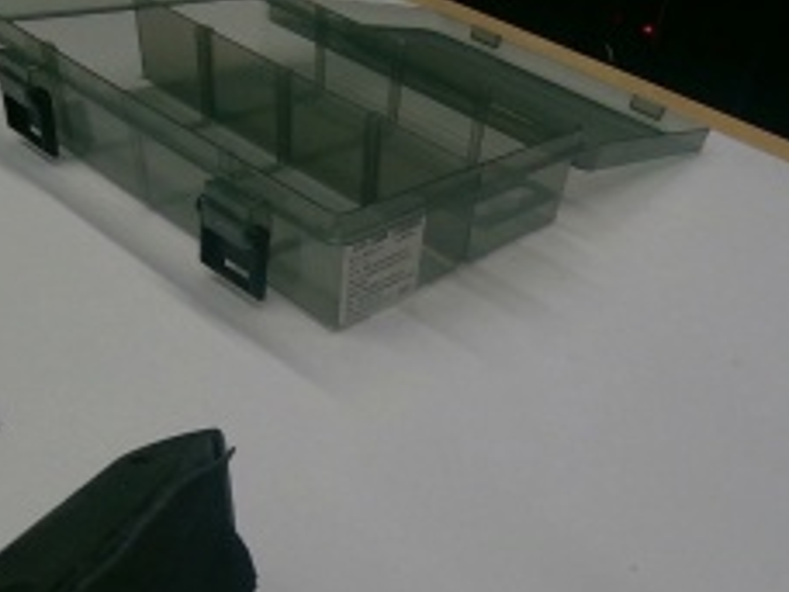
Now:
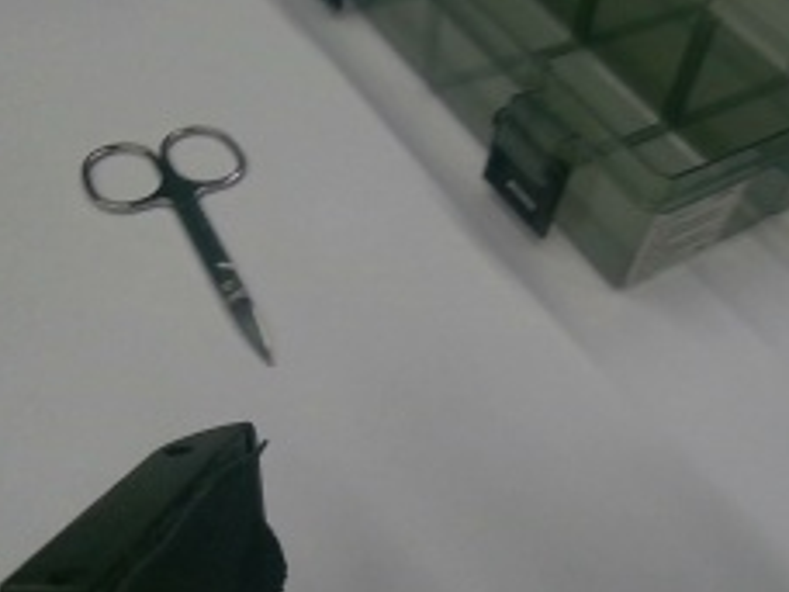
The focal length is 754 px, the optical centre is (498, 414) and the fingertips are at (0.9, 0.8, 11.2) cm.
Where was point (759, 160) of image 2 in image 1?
[425, 203]
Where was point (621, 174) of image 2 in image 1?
[303, 219]
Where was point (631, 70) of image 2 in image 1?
[332, 177]
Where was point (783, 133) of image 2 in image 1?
[437, 180]
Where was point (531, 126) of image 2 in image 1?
[226, 202]
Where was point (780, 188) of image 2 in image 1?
[462, 235]
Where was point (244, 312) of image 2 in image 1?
out of view
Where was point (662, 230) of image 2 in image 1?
[356, 265]
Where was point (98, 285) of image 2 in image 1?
out of view
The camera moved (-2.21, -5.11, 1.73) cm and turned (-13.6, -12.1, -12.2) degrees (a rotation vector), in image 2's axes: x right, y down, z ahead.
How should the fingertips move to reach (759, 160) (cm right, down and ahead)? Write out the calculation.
Same point in image 1: (425, 203)
Lens distortion: small
With the camera's turn undone = (425, 203) rotated by (13.6, 12.1, 12.2) degrees = (658, -5)
Disparity in y = -5 - 160 = -165 px
Pixels from centre = -5 - 414 = -419 px
Depth = (focal length · move down - pixels from centre · move ahead) / disparity = (754 · (-5.11) - (-419) · 1.73) / (-165) = (-3852.94 - (-724.87)) / (-165) = -3128.07 / (-165) = 19.0 cm
Right of the camera = (x - centre x) · depth / focal length = (759 - 498) · 19.0 / 754 = 6.6 cm
Down from the camera = (y - centre y) · depth / focal length = (160 - 414) · 19.0 / 754 = -6.4 cm
Offset = (right, down, depth) - fingertips = (6.6, -6.4, 19.0) - (0.9, 0.8, 11.2) = (5.7, -7.2, 7.8) cm
Between the fingers? no
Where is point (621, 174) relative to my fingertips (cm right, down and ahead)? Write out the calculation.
Same point in image 1: (303, 219)
Lens distortion: small
With the camera's turn undone = (303, 219) rotated by (13.6, 12.1, 12.2) degrees = (523, -3)
Disparity in y = -3 - 174 = -177 px
Pixels from centre = -3 - 414 = -417 px
Depth = (focal length · move down - pixels from centre · move ahead) / disparity = (754 · (-5.11) - (-417) · 1.73) / (-177) = (-3852.94 - (-721.41)) / (-177) = -3131.53 / (-177) = 17.7 cm
Right of the camera = (x - centre x) · depth / focal length = (621 - 498) · 17.7 / 754 = 2.9 cm
Down from the camera = (y - centre y) · depth / focal length = (174 - 414) · 17.7 / 754 = -5.6 cm
Offset = (right, down, depth) - fingertips = (2.9, -5.6, 17.7) - (0.9, 0.8, 11.2) = (2.0, -6.4, 6.5) cm
Between the fingers? no
